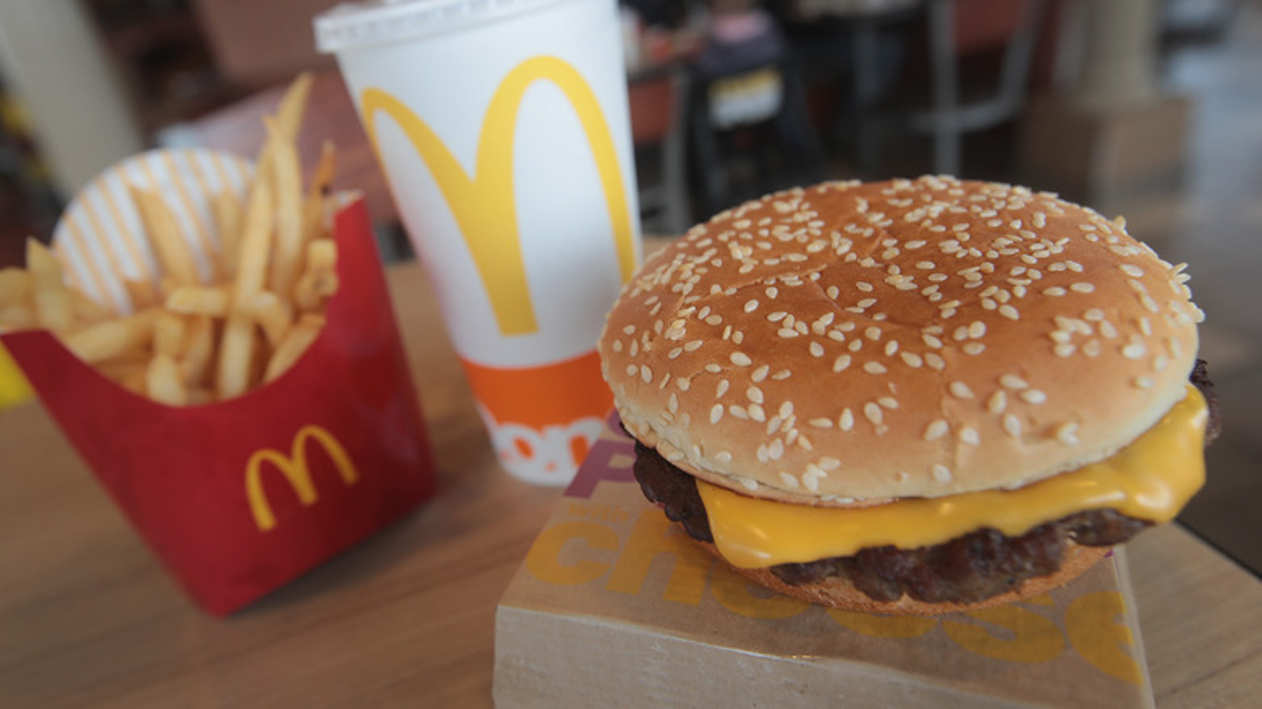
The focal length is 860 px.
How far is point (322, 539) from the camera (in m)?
0.220
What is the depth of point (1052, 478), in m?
0.146
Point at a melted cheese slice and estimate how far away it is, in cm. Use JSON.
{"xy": [969, 512], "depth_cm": 14.7}
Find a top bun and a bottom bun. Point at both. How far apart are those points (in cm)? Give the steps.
Top bun: pixel (900, 342), depth ≈ 15.0 cm
Bottom bun: pixel (908, 604), depth ≈ 16.1 cm
Difference across the image ≈ 4.9 cm
Depth difference = 16.1 − 15.0 = 1.1 cm
Straight-line distance = √(difference across the image² + depth difference²) = √(4.9² + 1.1²) = 5.0 cm
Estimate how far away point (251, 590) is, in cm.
21.2
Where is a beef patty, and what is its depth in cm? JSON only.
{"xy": [926, 565], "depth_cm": 15.0}
